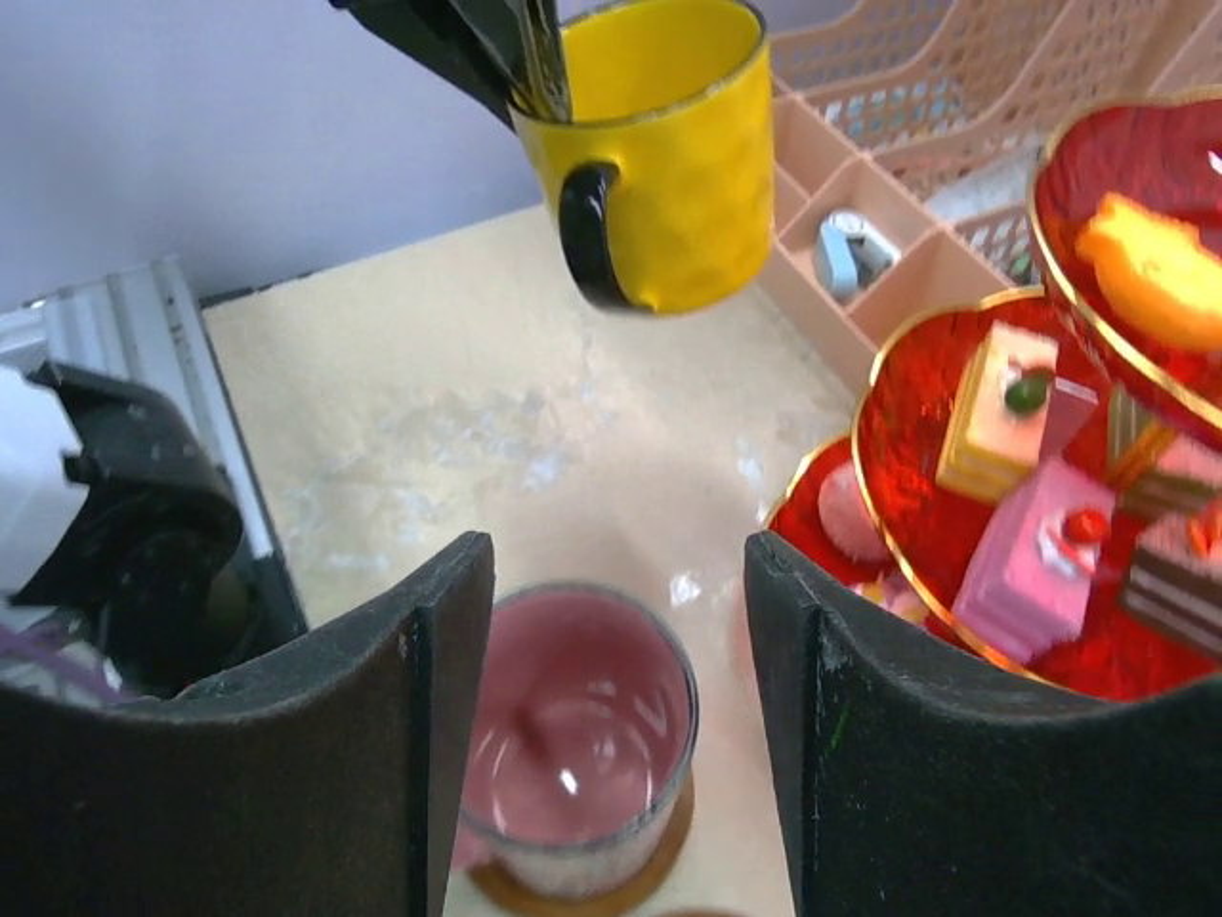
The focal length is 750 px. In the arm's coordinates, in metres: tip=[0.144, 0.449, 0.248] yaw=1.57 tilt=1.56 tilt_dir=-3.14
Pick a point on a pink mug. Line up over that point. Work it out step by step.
Pink mug: at (587, 711)
Where the gripper would land: (606, 825)
Offset right in the picture ~ -0.010 m
Offset up in the picture ~ 0.044 m
Picture right, in the arm's axes = (cos(yaw), sin(yaw)) = (cos(1.57), sin(1.57)) = (0.001, 1.000)
Picture up, in the arm's axes = (-sin(yaw), cos(yaw)) = (-1.000, 0.001)
Move = offset right * picture right + offset up * picture up = -0.010 * (0.001, 1.000) + 0.044 * (-1.000, 0.001) = (-0.044, -0.010) m
Goal = tip + move = (0.144, 0.449) + (-0.044, -0.010) = (0.100, 0.439) m
Length of the move = sqrt((-0.044)**2 + (-0.010)**2) = 0.045 m
Lined up before moving (within 0.02 m)? 0.045 >= 0.02, so no
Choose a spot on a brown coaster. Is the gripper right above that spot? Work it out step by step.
Brown coaster: at (503, 889)
Where the gripper would land: (606, 825)
Offset right in the picture ~ -0.043 m
Offset up in the picture ~ -0.028 m
Picture right, in the arm's axes = (cos(yaw), sin(yaw)) = (cos(1.57), sin(1.57)) = (0.001, 1.000)
Picture up, in the arm's axes = (-sin(yaw), cos(yaw)) = (-1.000, 0.001)
Move = offset right * picture right + offset up * picture up = -0.043 * (0.001, 1.000) + (-0.028) * (-1.000, 0.001) = (0.028, -0.043) m
Goal = tip + move = (0.144, 0.449) + (0.028, -0.043) = (0.172, 0.406) m
Length of the move = sqrt(0.028**2 + (-0.043)**2) = 0.051 m
Lined up (within 0.02 m)? 0.051 >= 0.02, so no
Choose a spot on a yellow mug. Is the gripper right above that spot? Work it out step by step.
Yellow mug: at (655, 180)
Where the gripper would land: (606, 825)
Offset right in the picture ~ 0.011 m
Offset up in the picture ~ 0.136 m
Picture right, in the arm's axes = (cos(yaw), sin(yaw)) = (cos(1.57), sin(1.57)) = (0.001, 1.000)
Picture up, in the arm's axes = (-sin(yaw), cos(yaw)) = (-1.000, 0.001)
Move = offset right * picture right + offset up * picture up = 0.011 * (0.001, 1.000) + 0.136 * (-1.000, 0.001) = (-0.136, 0.011) m
Goal = tip + move = (0.144, 0.449) + (-0.136, 0.011) = (0.008, 0.460) m
Length of the move = sqrt((-0.136)**2 + 0.011**2) = 0.136 m
Lined up (within 0.02 m)? 0.136 >= 0.02, so no
